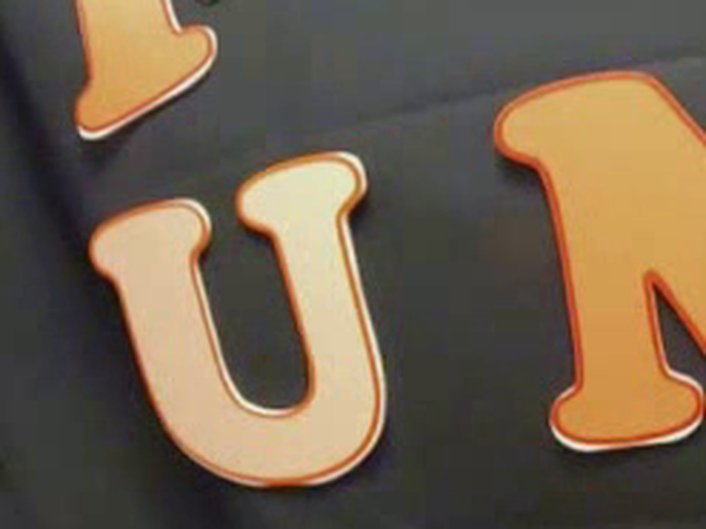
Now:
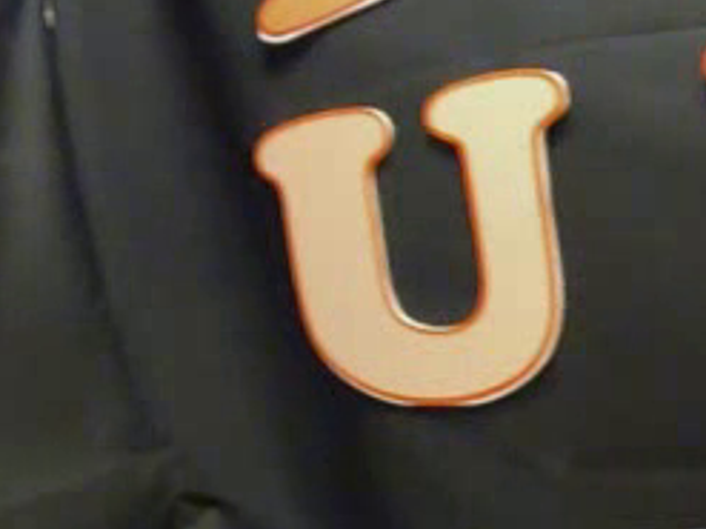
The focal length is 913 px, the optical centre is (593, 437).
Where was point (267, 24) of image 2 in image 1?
[84, 119]
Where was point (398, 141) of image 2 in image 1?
[216, 232]
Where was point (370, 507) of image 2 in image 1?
out of view
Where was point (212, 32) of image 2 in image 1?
[40, 125]
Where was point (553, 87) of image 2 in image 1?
[350, 170]
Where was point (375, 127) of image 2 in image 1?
[193, 219]
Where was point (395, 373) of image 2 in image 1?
[244, 456]
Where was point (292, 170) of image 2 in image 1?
[124, 265]
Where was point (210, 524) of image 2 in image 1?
out of view
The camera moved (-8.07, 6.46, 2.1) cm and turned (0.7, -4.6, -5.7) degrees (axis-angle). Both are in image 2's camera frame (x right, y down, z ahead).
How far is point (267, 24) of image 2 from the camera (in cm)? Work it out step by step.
In image 1: (84, 119)
Lens distortion: too large to triangulate
Estimated depth ≈ 79.2 cm
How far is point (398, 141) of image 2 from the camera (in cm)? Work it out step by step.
In image 1: (216, 232)
Lens distortion: too large to triangulate
Estimated depth ≈ 77.0 cm
